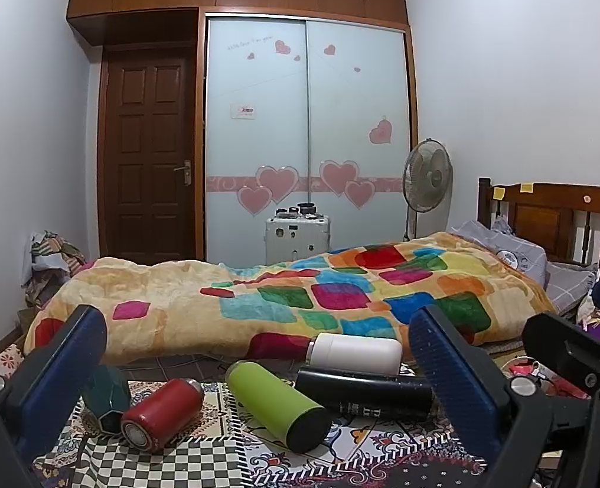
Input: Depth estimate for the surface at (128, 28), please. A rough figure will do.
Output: 7 ft
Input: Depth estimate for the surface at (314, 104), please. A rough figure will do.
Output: 8 ft
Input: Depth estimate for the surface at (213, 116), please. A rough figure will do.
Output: 7 ft
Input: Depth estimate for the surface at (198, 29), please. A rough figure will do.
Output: 7 ft
